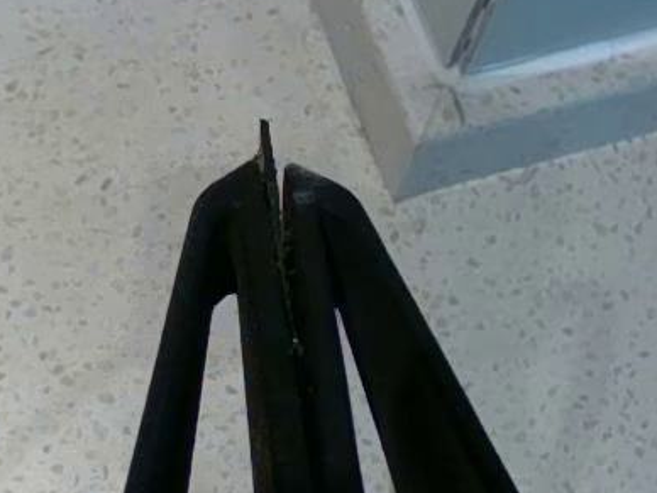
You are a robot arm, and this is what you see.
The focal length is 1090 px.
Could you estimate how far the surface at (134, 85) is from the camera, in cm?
The surface at (134, 85) sits about 33.8cm away.
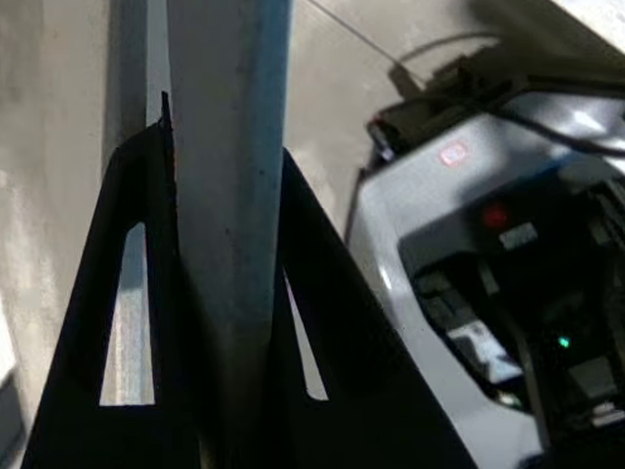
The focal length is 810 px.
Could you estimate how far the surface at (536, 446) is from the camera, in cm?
The surface at (536, 446) sits about 108.6cm away.
